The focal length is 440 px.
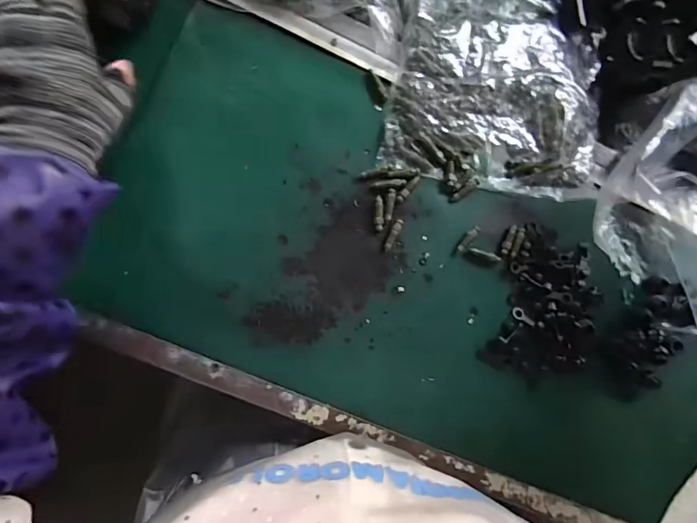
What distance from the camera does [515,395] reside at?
37.1 cm

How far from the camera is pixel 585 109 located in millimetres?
380

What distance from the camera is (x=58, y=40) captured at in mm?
253

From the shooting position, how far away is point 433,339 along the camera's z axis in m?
0.368

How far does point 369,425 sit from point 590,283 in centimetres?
22.6

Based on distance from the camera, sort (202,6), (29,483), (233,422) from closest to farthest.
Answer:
1. (29,483)
2. (202,6)
3. (233,422)

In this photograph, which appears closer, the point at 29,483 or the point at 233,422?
the point at 29,483

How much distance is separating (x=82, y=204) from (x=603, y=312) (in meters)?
0.398

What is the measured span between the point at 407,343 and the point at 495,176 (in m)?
0.166

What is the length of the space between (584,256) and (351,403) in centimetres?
24.2

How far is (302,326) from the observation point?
14.01 inches

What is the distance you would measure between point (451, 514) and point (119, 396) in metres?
0.409

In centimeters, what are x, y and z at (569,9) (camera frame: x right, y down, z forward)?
(20.3, -23.1, 39.9)

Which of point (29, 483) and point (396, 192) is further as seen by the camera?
point (396, 192)

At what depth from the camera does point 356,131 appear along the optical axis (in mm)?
372

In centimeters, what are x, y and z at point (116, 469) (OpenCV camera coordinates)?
(-25.8, 23.3, 49.7)

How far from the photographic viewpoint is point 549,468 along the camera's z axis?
0.375m

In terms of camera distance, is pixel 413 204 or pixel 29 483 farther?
pixel 413 204

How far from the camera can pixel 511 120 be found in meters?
0.373

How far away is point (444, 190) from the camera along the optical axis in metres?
0.375

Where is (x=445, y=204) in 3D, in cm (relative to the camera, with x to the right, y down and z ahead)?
(8.4, -4.9, 37.6)

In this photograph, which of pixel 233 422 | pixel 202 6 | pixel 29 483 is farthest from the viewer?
pixel 233 422

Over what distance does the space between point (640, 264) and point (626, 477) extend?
19.0 centimetres
